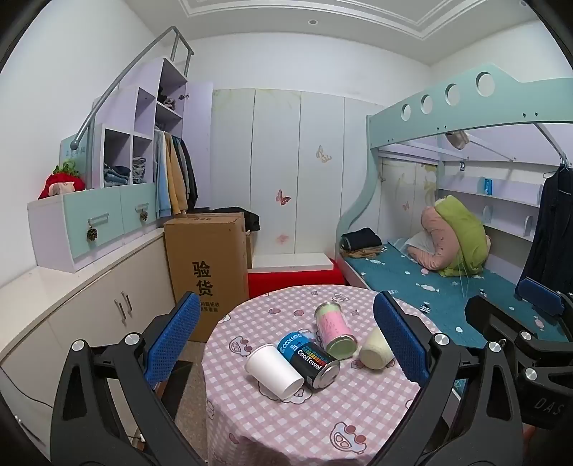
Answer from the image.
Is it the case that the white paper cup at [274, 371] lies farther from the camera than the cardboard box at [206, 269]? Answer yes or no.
no
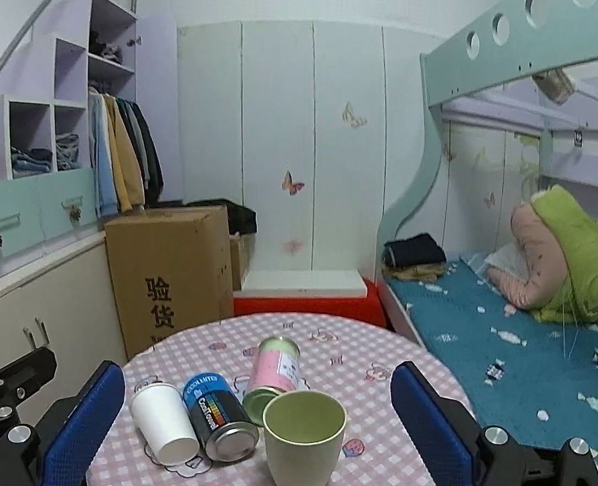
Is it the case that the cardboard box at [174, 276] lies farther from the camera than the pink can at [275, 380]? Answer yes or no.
yes
